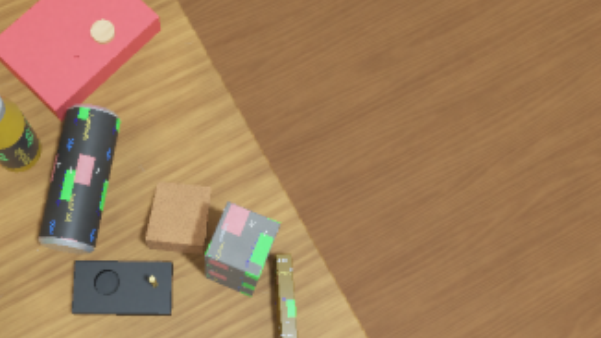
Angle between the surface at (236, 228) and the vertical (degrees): 90 degrees
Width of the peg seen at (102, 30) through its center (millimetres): 23 mm
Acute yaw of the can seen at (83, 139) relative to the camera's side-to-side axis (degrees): 83 degrees
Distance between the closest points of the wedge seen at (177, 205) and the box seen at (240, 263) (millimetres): 10 mm
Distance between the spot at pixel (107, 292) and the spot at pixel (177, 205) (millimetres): 103 mm
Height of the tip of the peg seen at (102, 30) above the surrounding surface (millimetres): 7 mm
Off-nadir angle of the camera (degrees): 15 degrees
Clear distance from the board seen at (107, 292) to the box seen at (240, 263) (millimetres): 31 mm
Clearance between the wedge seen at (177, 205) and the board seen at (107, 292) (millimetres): 12 mm
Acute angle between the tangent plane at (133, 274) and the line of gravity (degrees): 90 degrees
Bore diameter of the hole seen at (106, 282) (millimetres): 24 mm
